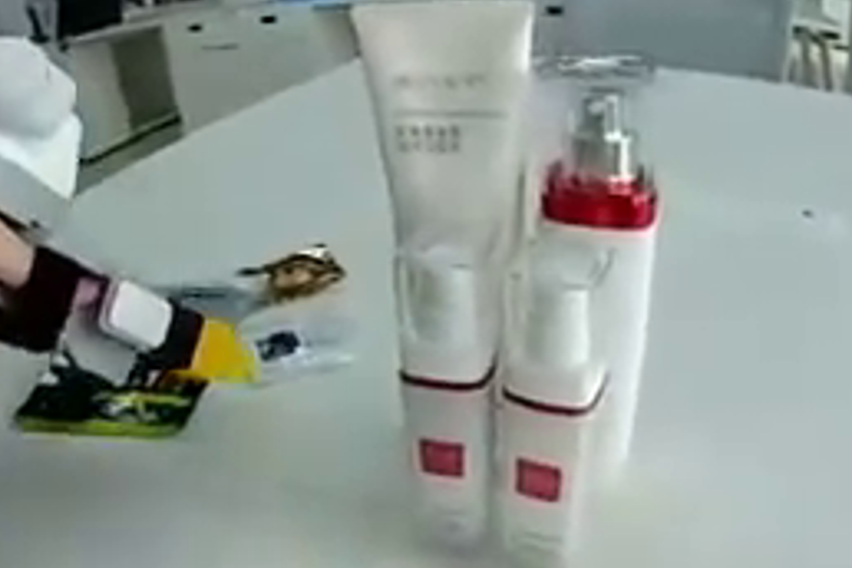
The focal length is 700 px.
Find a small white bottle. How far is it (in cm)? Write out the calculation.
Location: (447, 321)
Edge pixels: (404, 398), (490, 394)
Apparent size = √((490 − 404)² + (398 − 394)²) = 86 px
Physical size ≈ 2.7 cm
Depth = focal length × physical size / apparent size = 700 × 2.7 / 86 = 22.0 cm
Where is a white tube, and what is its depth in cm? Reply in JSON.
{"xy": [447, 64], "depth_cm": 20.8}
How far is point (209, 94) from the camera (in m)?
2.875
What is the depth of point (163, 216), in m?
0.601
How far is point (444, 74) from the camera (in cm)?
21.0
